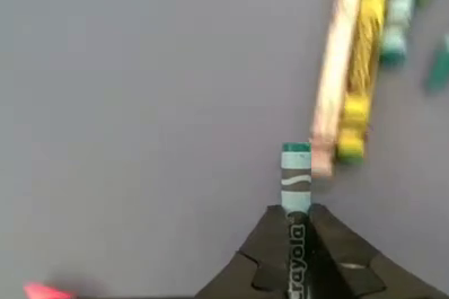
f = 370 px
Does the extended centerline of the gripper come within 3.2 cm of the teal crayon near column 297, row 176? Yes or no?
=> yes
